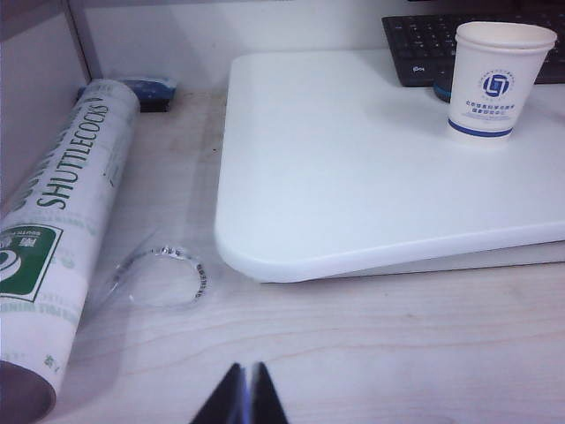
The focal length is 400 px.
Measured against the claw, the cup at x=500, y=55 lies right.
Along the tool axis, the cup at x=500, y=55 sits beyond the tool tip by 25.8 centimetres.
Pointing the TCP at the cup at x=500, y=55 means moving it in the image up.
